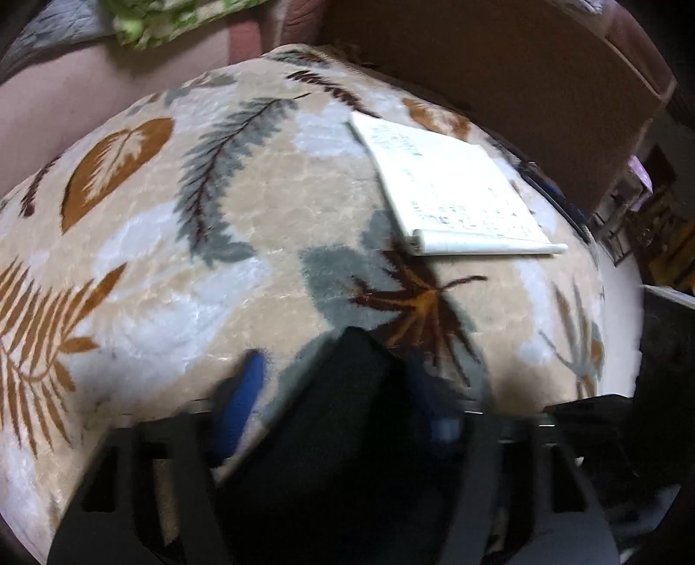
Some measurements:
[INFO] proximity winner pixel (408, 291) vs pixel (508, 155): pixel (408, 291)
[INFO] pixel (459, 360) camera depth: 5 inches
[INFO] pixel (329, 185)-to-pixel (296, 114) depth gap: 2 inches
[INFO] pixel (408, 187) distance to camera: 7 inches
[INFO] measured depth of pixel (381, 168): 7 inches
